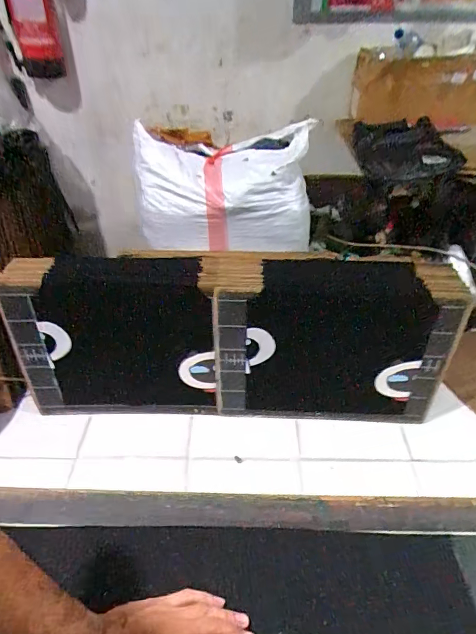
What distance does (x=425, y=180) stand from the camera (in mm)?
1508

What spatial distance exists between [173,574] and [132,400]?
1.156 metres

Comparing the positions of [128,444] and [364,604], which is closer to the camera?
[364,604]

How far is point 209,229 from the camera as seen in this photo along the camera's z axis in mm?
1408

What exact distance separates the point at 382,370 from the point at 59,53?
1739 millimetres

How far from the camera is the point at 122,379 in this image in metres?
1.560

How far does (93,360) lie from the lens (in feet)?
4.974

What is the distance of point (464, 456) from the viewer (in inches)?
58.14

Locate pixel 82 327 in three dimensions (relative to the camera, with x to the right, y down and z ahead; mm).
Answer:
(-554, 37, 1450)

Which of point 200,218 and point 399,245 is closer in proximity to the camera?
point 200,218

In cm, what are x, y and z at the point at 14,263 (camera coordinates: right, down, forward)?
(-74.8, -17.9, 135.7)

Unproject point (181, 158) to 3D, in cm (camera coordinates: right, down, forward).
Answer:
(-19.3, -54.0, 138.1)

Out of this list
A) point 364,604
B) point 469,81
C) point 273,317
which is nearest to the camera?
point 364,604

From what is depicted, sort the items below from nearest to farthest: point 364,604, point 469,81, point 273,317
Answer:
point 364,604 → point 273,317 → point 469,81

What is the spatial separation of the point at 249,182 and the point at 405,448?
111.9 cm

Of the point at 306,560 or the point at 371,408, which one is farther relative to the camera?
the point at 371,408

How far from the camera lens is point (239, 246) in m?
1.435

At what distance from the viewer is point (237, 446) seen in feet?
5.047

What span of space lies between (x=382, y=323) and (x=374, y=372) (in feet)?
0.692

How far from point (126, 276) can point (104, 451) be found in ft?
2.292

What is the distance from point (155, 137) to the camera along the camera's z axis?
142.0cm

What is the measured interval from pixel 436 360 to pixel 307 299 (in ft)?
1.651

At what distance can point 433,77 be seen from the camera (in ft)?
5.146
